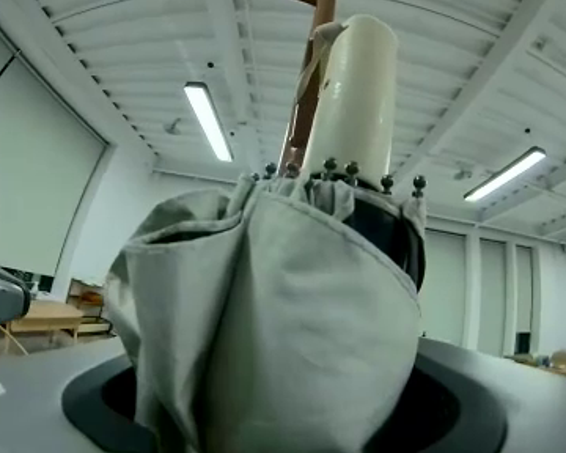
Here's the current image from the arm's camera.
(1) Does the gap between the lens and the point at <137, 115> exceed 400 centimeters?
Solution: No
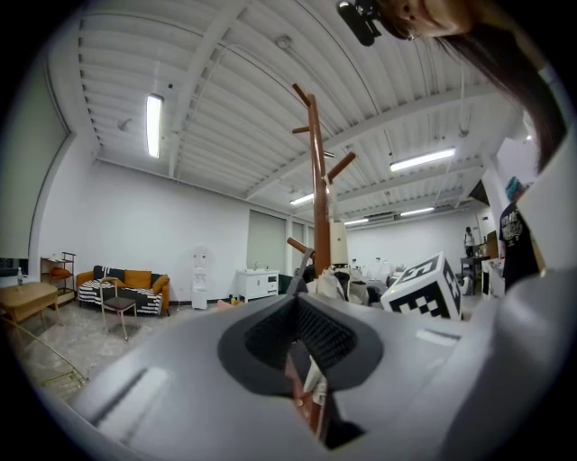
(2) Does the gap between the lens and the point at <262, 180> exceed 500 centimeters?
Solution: No
